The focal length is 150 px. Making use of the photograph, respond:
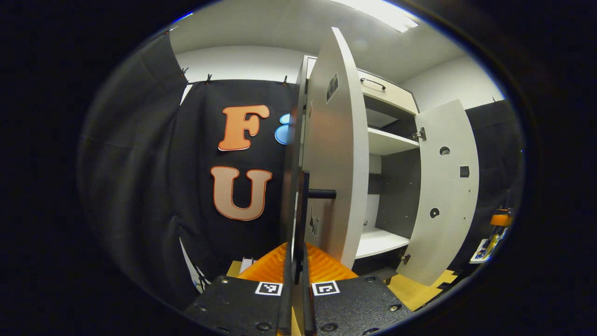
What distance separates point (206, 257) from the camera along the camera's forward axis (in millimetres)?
319

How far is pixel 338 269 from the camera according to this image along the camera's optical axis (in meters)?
0.077

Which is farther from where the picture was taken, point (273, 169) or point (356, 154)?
point (273, 169)

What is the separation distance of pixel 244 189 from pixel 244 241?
6.24 inches

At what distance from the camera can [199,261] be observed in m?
0.314

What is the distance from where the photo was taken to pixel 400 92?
217 millimetres

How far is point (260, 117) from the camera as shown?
0.354 meters

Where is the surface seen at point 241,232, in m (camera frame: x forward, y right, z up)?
(0.328, -0.141, -0.179)

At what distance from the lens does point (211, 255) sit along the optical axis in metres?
0.321

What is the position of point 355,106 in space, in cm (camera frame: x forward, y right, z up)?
(9.7, 4.3, 5.5)

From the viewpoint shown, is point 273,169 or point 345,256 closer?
point 345,256

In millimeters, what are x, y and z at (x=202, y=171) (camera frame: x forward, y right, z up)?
(324, -242, -3)

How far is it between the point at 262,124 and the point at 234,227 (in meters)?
0.306

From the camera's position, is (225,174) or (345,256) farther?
(225,174)

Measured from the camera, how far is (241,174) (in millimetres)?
335

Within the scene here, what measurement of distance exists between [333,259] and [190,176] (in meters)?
0.399

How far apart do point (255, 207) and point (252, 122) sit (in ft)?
0.780

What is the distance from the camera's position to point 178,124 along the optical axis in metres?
0.329

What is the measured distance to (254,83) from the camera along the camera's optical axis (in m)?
0.363

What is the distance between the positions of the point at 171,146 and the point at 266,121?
1.002ft

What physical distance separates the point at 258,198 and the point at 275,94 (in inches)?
12.69
